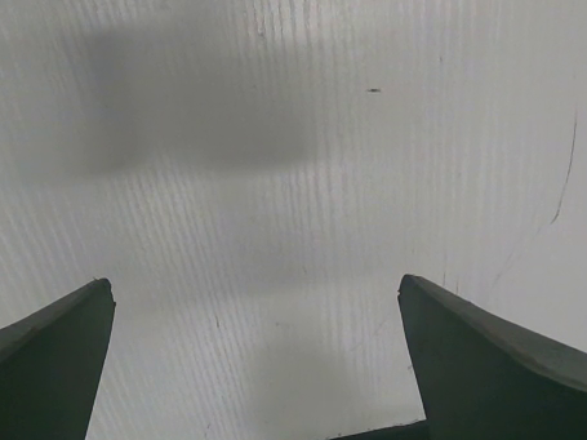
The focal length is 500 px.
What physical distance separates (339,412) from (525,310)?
0.351 feet

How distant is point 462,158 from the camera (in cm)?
21.4

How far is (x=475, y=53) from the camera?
0.648ft

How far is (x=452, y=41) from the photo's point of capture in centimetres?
19.4

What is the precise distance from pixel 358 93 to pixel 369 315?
0.104 metres

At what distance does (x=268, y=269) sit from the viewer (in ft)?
0.719

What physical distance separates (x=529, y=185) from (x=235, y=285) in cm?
13.6

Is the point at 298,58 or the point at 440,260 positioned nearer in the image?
the point at 298,58

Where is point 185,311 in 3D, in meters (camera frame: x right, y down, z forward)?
(-0.049, 0.041, 0.220)

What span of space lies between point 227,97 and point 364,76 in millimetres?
52

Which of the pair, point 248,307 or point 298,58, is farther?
point 248,307

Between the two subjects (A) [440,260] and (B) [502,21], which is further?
(A) [440,260]

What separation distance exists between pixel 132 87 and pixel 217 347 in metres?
0.122

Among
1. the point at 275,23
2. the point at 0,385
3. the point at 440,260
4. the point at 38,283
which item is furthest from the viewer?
the point at 440,260

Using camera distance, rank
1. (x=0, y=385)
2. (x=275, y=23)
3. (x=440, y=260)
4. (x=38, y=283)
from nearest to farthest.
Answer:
(x=0, y=385), (x=275, y=23), (x=38, y=283), (x=440, y=260)

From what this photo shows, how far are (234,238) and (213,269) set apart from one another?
1.7 centimetres

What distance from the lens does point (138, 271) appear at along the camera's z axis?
20.9 centimetres

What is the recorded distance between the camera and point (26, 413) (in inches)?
3.57

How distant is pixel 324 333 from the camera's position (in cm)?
23.8

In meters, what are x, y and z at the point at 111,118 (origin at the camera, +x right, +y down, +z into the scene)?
(-0.068, -0.038, 0.182)

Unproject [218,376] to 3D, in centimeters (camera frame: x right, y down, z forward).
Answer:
(-3.6, 7.5, 23.8)

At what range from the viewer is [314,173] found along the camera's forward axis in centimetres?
20.5

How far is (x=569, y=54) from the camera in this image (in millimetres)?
205
